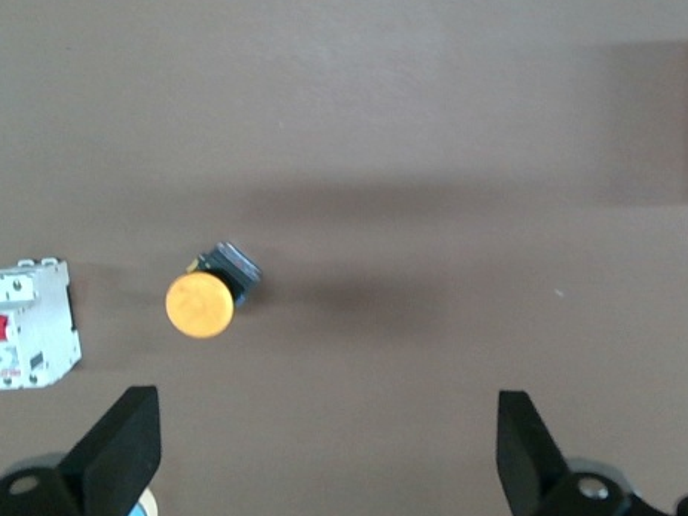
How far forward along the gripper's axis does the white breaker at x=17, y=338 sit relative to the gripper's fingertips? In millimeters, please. 186
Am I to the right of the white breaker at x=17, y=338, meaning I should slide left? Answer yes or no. Yes
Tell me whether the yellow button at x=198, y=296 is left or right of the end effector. left
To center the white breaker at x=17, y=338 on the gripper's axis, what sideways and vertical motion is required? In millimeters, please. 207 to the left, 50 down
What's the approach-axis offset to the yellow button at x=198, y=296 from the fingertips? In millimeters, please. 169
